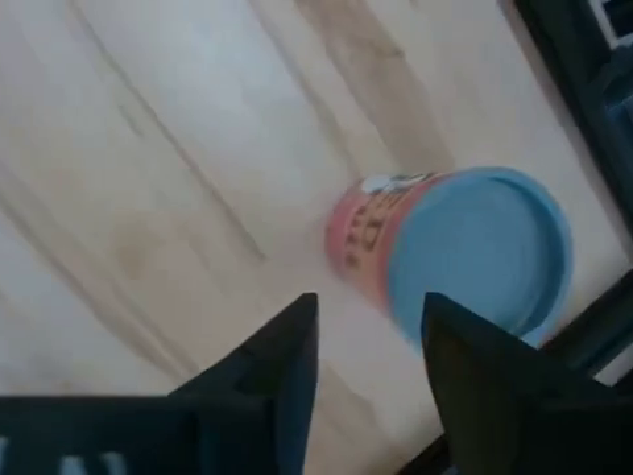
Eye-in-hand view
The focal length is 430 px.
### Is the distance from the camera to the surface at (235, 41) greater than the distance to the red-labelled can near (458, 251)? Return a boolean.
true

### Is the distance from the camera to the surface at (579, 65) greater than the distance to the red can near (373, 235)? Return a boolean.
true

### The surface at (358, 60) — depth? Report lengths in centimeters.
20 cm

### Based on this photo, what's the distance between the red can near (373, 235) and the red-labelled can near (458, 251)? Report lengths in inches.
1 in

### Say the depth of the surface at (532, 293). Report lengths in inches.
5 in

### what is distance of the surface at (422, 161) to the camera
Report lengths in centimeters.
21 cm

